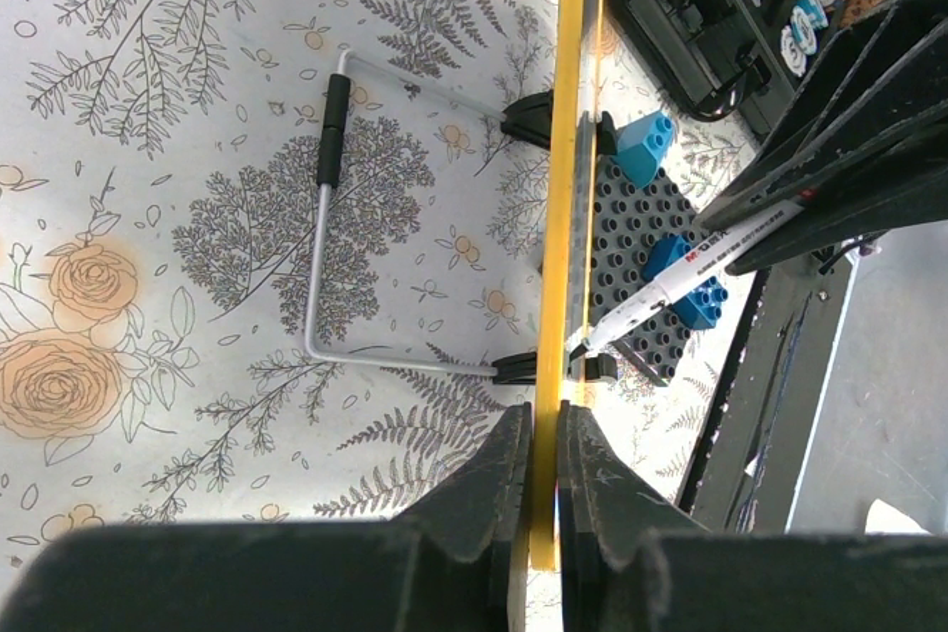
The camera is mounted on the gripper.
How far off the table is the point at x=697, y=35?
1.0 inches
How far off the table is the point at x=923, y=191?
9.1 inches
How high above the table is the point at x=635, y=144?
1.2 inches
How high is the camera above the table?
11.4 inches
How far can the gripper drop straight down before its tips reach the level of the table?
6.7 inches
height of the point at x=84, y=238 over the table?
0.0 inches
